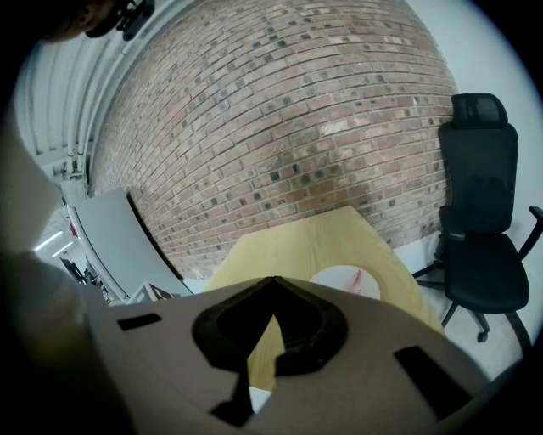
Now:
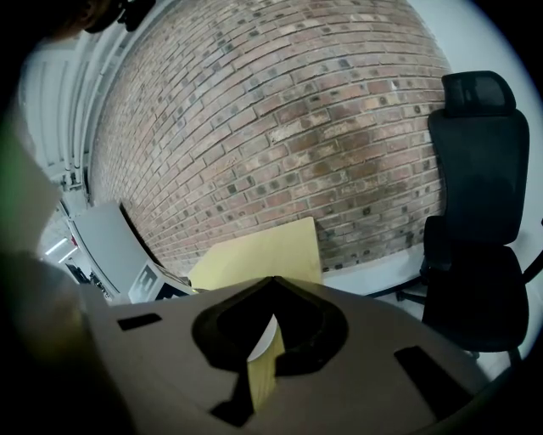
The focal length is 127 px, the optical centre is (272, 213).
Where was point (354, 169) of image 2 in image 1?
[385, 165]
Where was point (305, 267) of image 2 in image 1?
[368, 239]
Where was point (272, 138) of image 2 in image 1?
[322, 131]
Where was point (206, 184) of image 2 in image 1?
[246, 170]
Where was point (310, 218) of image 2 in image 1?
[350, 207]
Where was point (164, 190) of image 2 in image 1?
[189, 176]
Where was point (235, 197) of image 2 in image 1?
[277, 184]
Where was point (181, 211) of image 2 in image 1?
[208, 199]
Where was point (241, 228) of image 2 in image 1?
[277, 217]
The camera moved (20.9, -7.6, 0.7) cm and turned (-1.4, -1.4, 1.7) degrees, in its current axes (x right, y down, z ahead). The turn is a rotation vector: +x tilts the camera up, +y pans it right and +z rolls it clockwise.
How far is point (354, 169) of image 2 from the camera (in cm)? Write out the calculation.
In image 1: (385, 165)
Lens distortion: too large to triangulate
Estimated depth ~ 43.0 cm
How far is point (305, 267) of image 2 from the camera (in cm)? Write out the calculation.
In image 1: (368, 239)
Lens distortion: too large to triangulate
Estimated depth ~ 30.5 cm
